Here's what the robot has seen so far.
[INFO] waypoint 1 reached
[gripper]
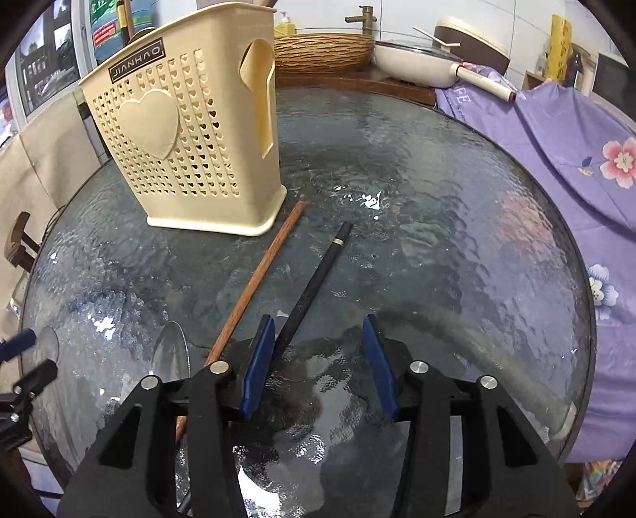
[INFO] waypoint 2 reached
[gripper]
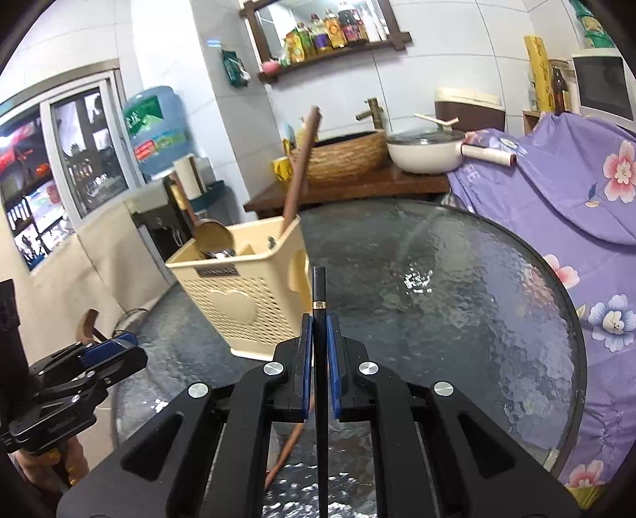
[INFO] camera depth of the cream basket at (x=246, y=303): 224mm.
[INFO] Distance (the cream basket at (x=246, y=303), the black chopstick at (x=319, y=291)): 122mm.
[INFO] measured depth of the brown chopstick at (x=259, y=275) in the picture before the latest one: 153mm.
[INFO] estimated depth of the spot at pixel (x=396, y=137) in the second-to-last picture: 293mm.
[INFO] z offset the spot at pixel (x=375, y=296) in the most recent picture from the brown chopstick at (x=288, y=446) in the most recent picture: 157mm.
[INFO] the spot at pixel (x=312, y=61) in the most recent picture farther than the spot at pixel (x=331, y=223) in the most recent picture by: 289mm.
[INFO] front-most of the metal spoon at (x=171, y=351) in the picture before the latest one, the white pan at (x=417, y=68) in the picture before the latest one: The metal spoon.
